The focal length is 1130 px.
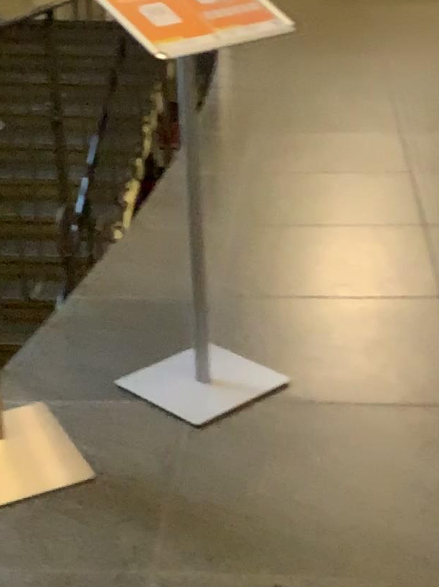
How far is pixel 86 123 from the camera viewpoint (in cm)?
367

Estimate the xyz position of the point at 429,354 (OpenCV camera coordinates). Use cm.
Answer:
(57, 16, 310)

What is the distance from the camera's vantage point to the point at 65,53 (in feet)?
11.5

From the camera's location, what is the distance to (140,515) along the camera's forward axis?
244 centimetres

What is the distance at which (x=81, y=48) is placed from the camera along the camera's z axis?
3578mm

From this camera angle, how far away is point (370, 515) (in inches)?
95.4

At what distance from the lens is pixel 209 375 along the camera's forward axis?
119 inches

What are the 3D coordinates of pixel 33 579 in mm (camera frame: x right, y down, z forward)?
(-355, 538, 2254)

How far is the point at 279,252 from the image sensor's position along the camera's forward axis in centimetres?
383

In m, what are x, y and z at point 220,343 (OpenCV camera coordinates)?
(0.00, 0.14, 3.22)

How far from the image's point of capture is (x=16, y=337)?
3134 millimetres

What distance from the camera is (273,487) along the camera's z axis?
253 centimetres
